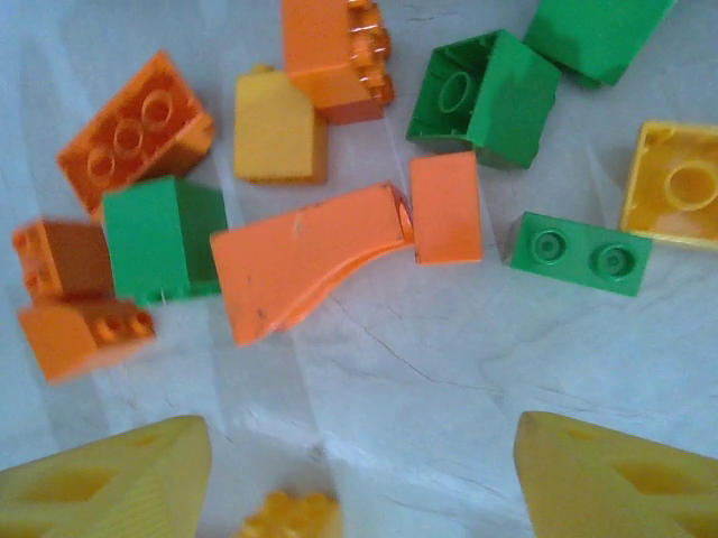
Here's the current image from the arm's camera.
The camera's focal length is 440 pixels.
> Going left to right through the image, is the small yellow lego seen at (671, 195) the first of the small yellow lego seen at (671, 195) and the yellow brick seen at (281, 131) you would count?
no
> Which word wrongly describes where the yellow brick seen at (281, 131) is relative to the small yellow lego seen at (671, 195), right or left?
right
